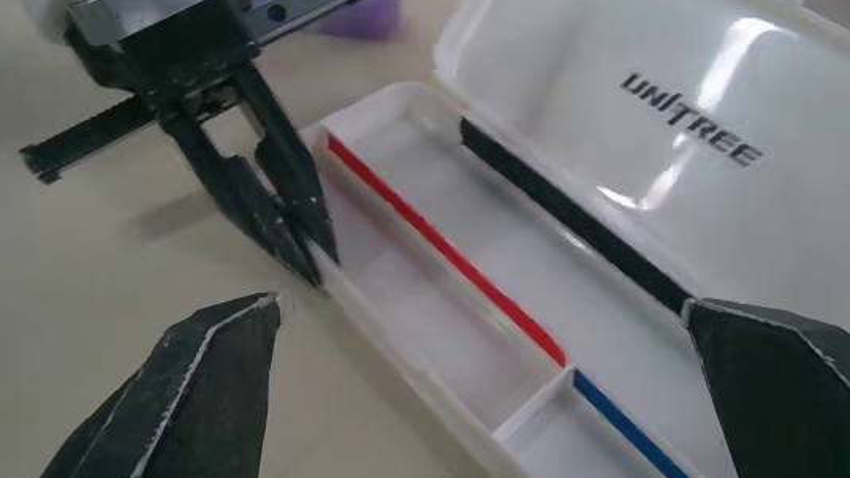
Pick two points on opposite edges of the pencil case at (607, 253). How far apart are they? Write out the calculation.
Real size ≈ 16.6 cm
Edge pixels: (441, 422), (833, 25)
Apparent size = sqrt((833 - 441)^2 + (422 - 25)^2) = 558 px
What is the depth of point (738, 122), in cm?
19.9
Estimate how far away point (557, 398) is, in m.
0.196
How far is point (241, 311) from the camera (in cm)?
8.5
